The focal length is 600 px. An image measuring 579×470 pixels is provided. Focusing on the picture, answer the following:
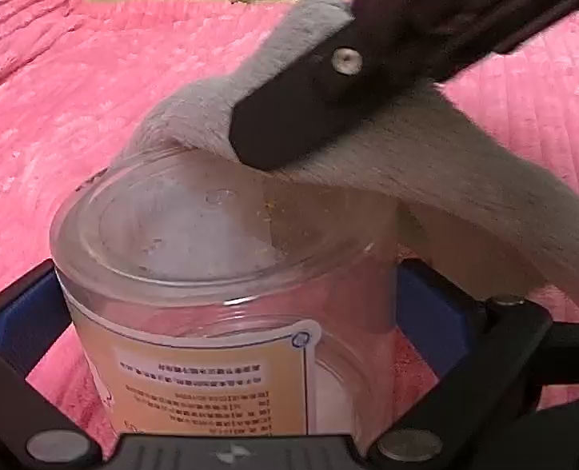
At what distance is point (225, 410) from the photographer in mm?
116

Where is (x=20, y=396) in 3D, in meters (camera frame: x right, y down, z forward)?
(-0.035, 0.023, 0.072)

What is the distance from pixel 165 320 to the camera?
0.107 meters

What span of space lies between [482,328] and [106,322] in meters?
0.069

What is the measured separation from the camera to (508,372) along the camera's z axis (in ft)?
0.265

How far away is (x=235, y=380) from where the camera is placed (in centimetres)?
11.2

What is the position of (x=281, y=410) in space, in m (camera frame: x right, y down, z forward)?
(-0.001, 0.035, 0.118)

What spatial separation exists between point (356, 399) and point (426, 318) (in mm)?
24

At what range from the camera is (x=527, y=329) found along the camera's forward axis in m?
0.093

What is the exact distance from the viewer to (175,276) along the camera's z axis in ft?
0.367

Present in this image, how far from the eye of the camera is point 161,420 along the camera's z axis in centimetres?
12.0

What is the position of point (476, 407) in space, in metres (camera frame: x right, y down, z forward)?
(0.024, 0.023, 0.074)

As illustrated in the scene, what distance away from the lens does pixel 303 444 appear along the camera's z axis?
0.217 feet

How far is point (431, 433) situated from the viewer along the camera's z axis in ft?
0.226
